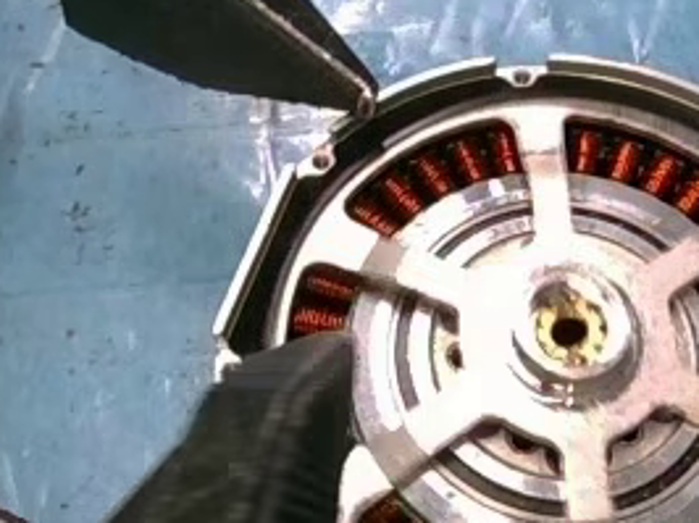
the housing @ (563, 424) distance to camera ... 0.134 meters.
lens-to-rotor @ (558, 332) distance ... 0.141 meters.
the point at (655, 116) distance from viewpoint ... 0.153 meters.
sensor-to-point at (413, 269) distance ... 0.145 meters.
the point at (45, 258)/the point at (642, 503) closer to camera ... The point at (642, 503).
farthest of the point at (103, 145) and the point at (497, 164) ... The point at (103, 145).
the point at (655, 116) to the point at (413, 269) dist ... 0.044 meters.
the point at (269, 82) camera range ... 0.154 meters.
